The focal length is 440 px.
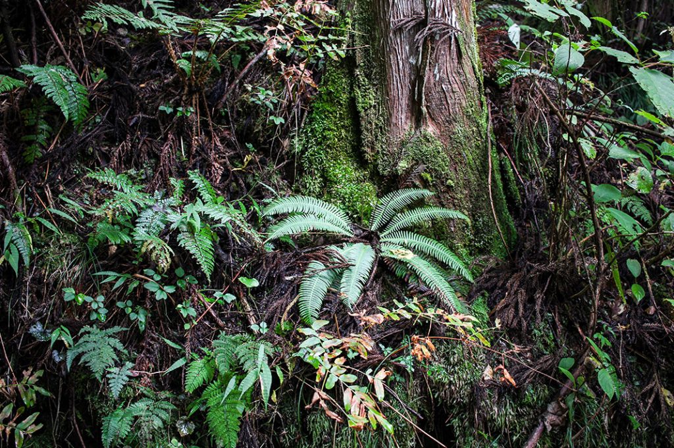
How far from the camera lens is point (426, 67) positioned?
3.05 meters

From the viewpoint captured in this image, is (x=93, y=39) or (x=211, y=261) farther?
(x=93, y=39)

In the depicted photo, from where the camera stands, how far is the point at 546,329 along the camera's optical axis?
2750mm

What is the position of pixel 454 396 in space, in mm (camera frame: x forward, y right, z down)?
(2486, 669, 982)

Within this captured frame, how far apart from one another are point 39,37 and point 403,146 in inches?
104

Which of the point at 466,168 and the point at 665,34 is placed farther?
the point at 665,34

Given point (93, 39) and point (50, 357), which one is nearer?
point (50, 357)

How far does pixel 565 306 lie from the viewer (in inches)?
110

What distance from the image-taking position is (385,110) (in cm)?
315

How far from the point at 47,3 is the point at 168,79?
923 millimetres

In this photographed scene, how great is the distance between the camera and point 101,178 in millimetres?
2658

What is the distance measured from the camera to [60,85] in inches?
106

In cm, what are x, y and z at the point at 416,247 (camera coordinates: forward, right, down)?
(281, 51, 15)

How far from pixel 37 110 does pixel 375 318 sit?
2499 millimetres

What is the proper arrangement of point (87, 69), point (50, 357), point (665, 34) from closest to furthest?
point (50, 357), point (87, 69), point (665, 34)

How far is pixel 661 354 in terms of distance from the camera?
271cm

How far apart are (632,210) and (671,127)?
75 centimetres

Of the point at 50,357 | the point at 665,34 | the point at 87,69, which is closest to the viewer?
the point at 50,357

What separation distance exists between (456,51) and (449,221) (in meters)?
1.21

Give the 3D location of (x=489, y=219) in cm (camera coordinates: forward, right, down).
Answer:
(304, 106, -3)

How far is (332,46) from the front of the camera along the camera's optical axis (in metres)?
3.29

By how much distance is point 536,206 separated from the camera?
3195 mm

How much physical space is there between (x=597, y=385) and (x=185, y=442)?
236 centimetres
